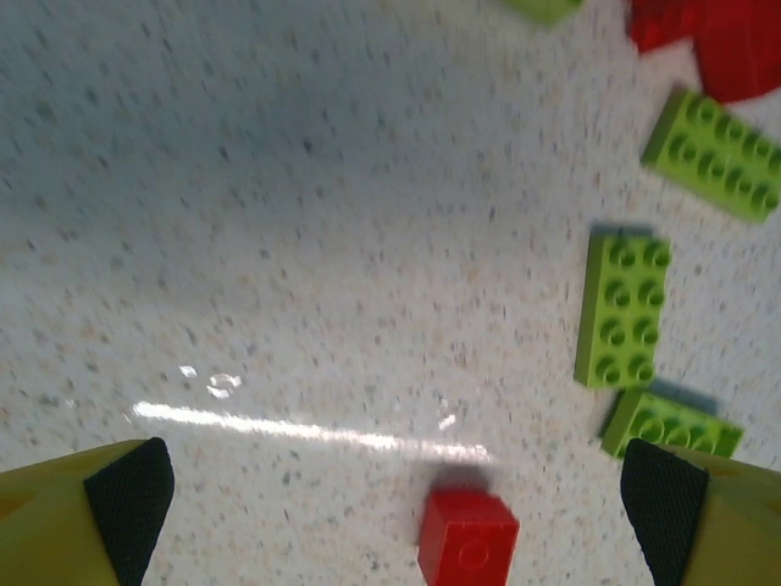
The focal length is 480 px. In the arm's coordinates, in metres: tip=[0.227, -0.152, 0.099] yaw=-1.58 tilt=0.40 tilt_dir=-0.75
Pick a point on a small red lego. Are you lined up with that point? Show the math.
Small red lego: at (469, 537)
Where the gripper would land: (333, 343)
Error right in the image ≈ 0.047 m
Error up in the image ≈ -0.075 m
Image right, in the arm's axes = (cos(yaw), sin(yaw)) = (cos(-1.58), sin(-1.58)) = (-0.009, -1.000)
Image up, in the arm's axes = (-sin(yaw), cos(yaw)) = (1.000, -0.009)
Move = error right × image right + error up × image up = 0.047 × (-0.009, -1.000) + (-0.075) × (1.000, -0.009) = (-0.075, -0.046) m
Goal = tip + move = (0.227, -0.152) + (-0.075, -0.046) = (0.152, -0.198) m
Length of the move = √((-0.075)² + (-0.046)²) = 0.088 m
Lined up (within 0.02 m)? 0.088 ≥ 0.02, so no
